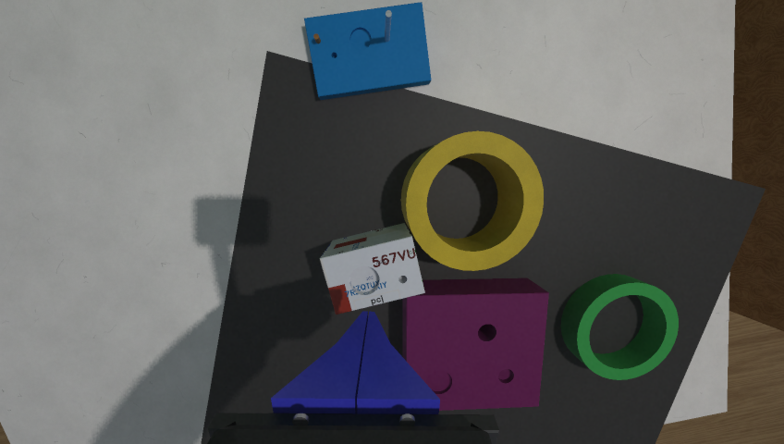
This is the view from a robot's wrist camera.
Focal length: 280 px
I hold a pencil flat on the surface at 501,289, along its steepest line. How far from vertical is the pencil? 2 degrees
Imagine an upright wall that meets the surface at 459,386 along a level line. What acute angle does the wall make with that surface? 90 degrees
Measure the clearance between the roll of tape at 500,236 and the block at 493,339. 2.5 centimetres
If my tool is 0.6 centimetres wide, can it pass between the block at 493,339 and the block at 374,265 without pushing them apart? yes
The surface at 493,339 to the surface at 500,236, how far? 9.3 centimetres
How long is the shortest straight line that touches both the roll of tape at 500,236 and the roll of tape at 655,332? 10.1 centimetres
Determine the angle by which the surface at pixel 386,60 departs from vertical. 90 degrees
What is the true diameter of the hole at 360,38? 1.7 centimetres
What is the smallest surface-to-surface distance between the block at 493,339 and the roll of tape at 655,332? 3.9 centimetres
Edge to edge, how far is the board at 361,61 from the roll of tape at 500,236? 5.1 centimetres
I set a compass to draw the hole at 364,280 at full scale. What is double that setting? 2.3 centimetres
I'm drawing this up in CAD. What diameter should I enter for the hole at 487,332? 1.7 centimetres
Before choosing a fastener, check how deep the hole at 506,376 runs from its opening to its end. 0.5 centimetres
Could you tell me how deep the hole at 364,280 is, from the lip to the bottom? 0.6 centimetres
